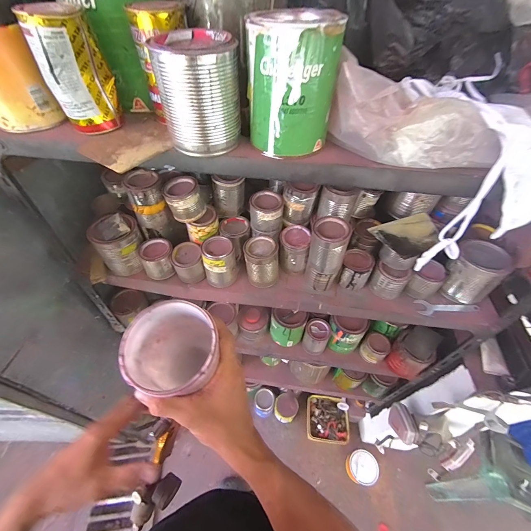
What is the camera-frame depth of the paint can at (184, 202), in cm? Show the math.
Edges: (176, 177), (194, 221)
True size parallel to the image plane ≈ 10.3 cm
Apparent size = sqrt((194 - 176)^2 + (221 - 177)^2) = 48 px
Focal length ≈ 260 px
Distance from the camera = focal length * true size / apparent size = 260 * 10.3 / 48 = 55.8 cm
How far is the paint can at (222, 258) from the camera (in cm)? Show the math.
Edges: (215, 235), (224, 287)
True size parallel to the image plane ≈ 12.3 cm
Apparent size = sqrt((224 - 215)^2 + (287 - 235)^2) = 53 px
Distance from the camera = focal length * true size / apparent size = 260 * 12.3 / 53 = 60.3 cm
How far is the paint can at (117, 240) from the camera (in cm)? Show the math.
Edges: (115, 212), (115, 275)
True size parallel to the image plane ≈ 14.7 cm
Apparent size = 275 - 212 = 63 px
Distance from the camera = focal length * true size / apparent size = 260 * 14.7 / 63 = 60.7 cm
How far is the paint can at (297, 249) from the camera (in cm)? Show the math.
Edges: (296, 224), (292, 273)
True size parallel to the image plane ≈ 11.5 cm
Apparent size = sqrt((296 - 292)^2 + (273 - 224)^2) = 49 px
Distance from the camera = focal length * true size / apparent size = 260 * 11.5 / 49 = 61.0 cm
